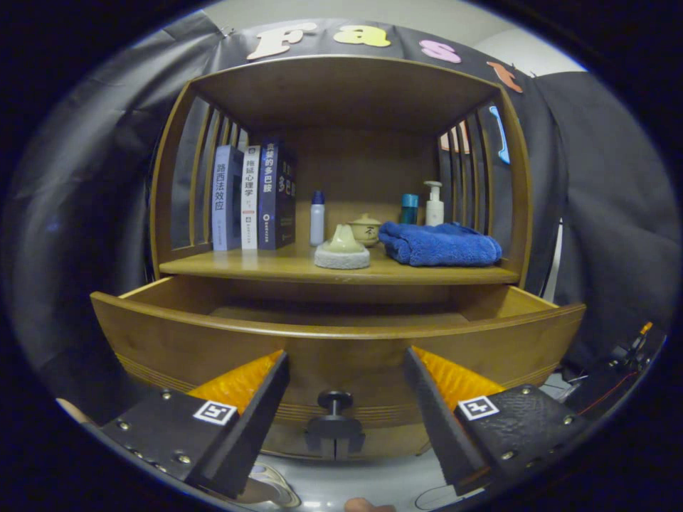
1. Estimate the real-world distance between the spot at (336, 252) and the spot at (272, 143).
roughly 32.5 centimeters
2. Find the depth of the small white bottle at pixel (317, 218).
Somewhere near 50.8 centimeters.
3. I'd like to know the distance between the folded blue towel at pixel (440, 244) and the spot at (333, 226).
About 35.2 centimeters.
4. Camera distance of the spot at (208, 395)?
The camera is 7.5 centimeters from the spot at (208, 395).
